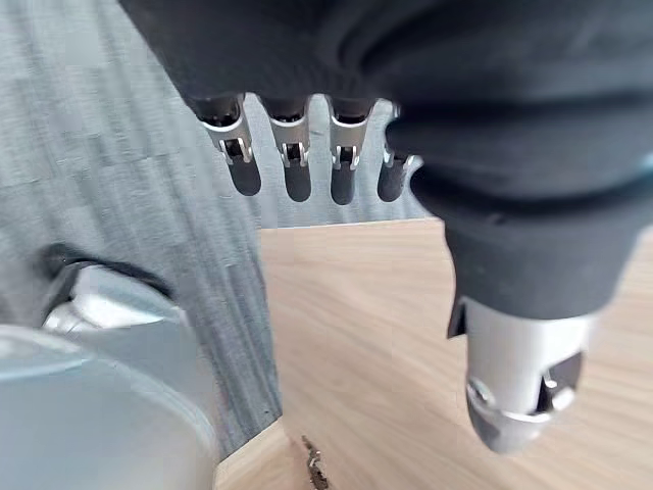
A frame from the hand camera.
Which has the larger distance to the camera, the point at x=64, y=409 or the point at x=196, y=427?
the point at x=196, y=427

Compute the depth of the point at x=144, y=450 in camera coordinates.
16.3cm

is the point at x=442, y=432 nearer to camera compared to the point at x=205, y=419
no

